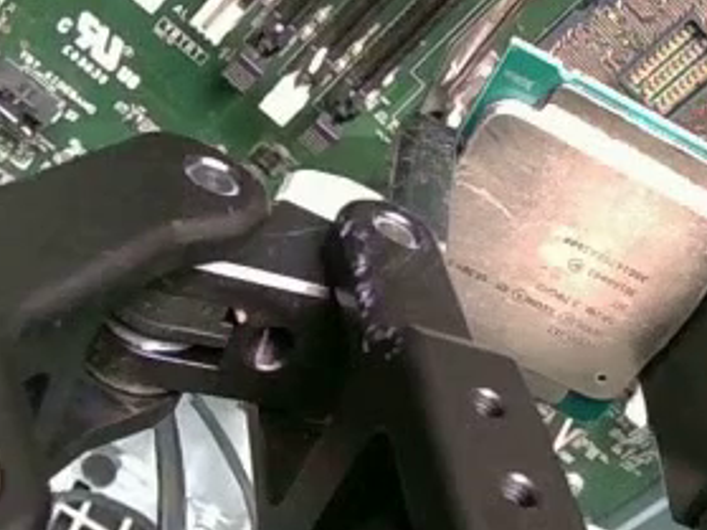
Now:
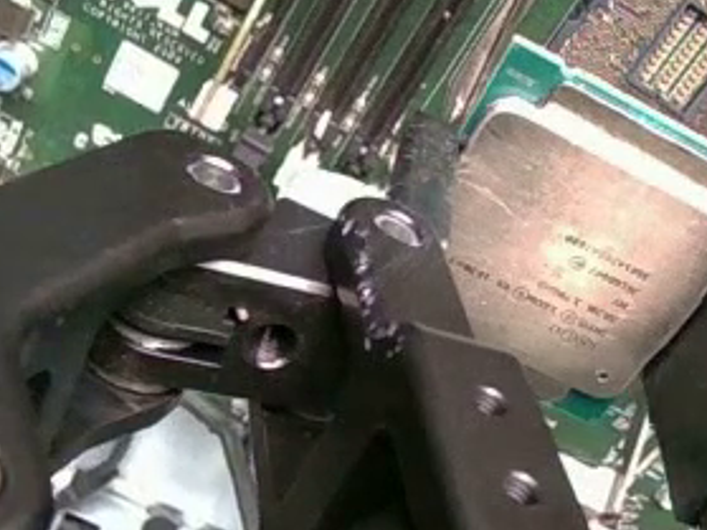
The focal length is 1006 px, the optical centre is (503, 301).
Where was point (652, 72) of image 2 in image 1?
[642, 76]
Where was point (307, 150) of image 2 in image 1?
[299, 82]
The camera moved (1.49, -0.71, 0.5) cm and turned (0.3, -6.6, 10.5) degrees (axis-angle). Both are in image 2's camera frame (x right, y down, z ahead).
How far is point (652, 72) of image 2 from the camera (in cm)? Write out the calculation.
Match in image 1: (642, 76)
Lens distortion: small
Corrected for the turn = (642, 76) rotated by (-0.3, 6.6, -10.5) degrees = (717, 44)
Disparity in x = 717 - 652 = 65 px
Pixels from centre = 717 - 503 = 214 px
Depth = (focal length × move right - pixels from centre × move ahead) / disparity = (1006 × 1.49 - 214 × 0.5) / 65 = (1498.94 - 107) / 65 = 1391.94 / 65 = 21.4 cm
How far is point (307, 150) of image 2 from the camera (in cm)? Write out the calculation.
Match in image 1: (299, 82)
Lens distortion: small
Corrected for the turn = (299, 82) rotated by (-0.3, 6.6, -10.5) degrees = (382, 121)
Disparity in x = 382 - 307 = 75 px
Pixels from centre = 382 - 503 = -121 px
Depth = (focal length × move right - pixels from centre × move ahead) / disparity = (1006 × 1.49 - (-121) × 0.5) / 75 = (1498.94 - (-60.5)) / 75 = 1559.44 / 75 = 20.8 cm
